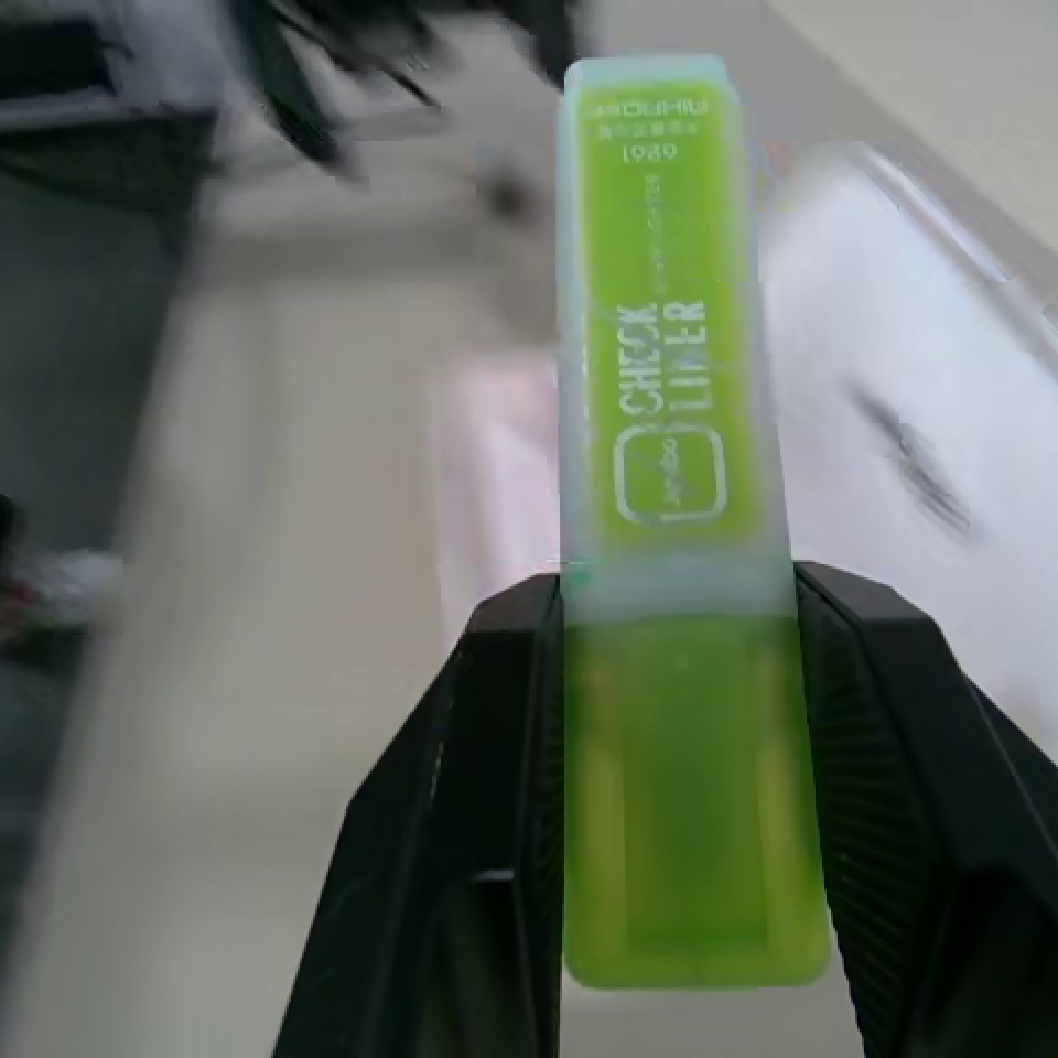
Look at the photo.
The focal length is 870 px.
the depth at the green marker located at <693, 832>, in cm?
Its depth is about 8 centimetres.

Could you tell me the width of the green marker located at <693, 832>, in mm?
I'd say 24 millimetres.

